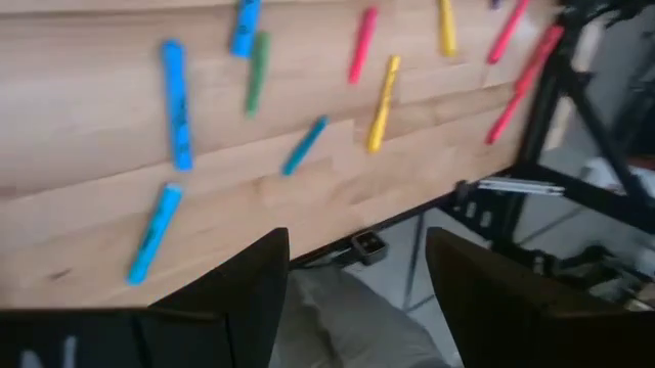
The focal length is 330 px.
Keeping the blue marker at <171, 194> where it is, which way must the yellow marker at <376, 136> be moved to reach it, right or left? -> left
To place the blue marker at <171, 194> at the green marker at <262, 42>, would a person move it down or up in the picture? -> up
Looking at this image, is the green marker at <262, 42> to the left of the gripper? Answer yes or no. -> yes
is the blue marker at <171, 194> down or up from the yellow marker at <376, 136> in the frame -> down
